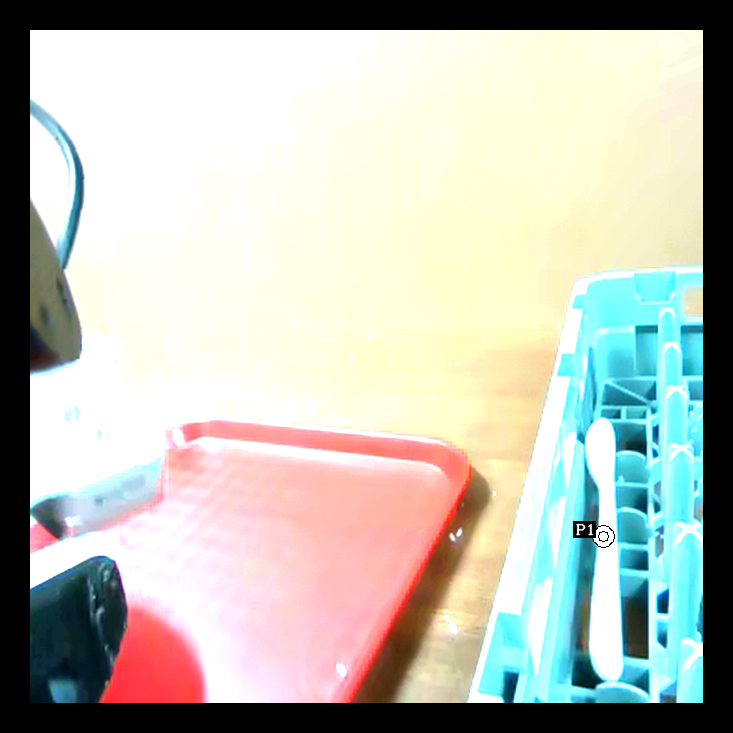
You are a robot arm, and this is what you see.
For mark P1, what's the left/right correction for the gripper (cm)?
right 9.1 centimetres
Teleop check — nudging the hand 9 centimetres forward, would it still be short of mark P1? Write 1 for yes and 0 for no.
1
